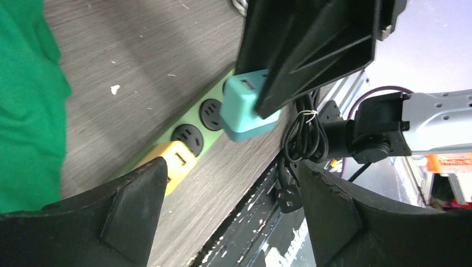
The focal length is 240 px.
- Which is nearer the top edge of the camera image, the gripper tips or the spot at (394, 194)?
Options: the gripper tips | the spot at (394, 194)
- the gripper tips
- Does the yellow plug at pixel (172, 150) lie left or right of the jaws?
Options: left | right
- left
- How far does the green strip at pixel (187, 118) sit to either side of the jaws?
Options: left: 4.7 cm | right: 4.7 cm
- left: 4.7 cm
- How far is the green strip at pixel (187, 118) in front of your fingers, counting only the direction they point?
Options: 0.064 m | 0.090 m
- 0.090 m
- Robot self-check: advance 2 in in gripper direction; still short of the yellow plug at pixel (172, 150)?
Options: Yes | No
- No
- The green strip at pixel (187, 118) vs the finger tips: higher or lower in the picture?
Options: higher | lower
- higher
